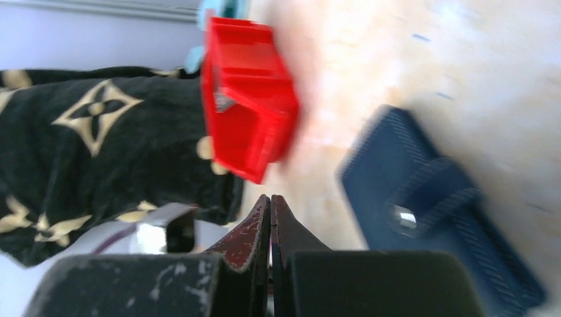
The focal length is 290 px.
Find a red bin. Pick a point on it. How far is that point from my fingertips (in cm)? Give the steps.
Where the fingertips would meet: pixel (273, 199), depth ~ 14.9 cm
Red bin: pixel (250, 102), depth ~ 26.2 cm
Forward = object depth - fingertip depth = 26.2 - 14.9 = 11.3 cm
Right of the fingertips ~ -2.4 cm
Down from the fingertips ~ -7.4 cm
Total distance = sqrt(forward**2 + right**2 + down**2) = sqrt(11.3**2 + (-2.4)**2 + (-7.4)**2) = 13.7 cm
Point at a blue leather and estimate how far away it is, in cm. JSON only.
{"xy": [402, 179], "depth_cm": 14.1}
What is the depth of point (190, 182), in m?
0.585
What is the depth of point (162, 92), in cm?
57.9
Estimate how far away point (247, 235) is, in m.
0.090
